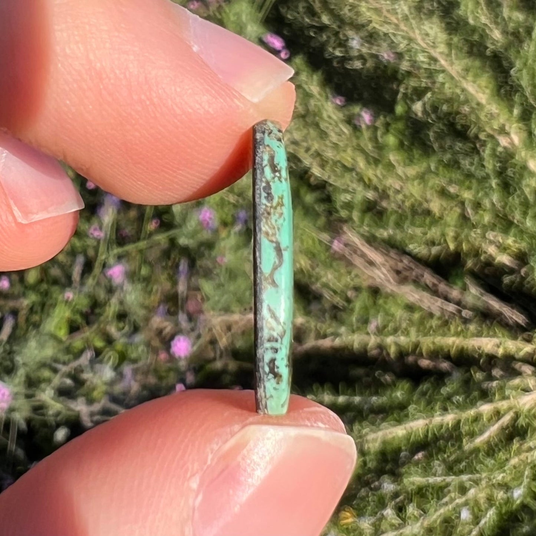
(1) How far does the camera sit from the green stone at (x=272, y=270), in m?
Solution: 0.073 meters
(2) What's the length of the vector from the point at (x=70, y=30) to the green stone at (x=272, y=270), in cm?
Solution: 3.6 centimeters
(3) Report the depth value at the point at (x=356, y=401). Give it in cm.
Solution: 10.5 centimeters
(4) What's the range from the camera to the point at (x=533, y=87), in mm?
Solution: 99 millimeters
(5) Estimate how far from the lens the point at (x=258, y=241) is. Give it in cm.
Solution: 7.3 centimeters
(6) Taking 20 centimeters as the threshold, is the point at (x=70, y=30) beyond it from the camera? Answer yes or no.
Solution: No
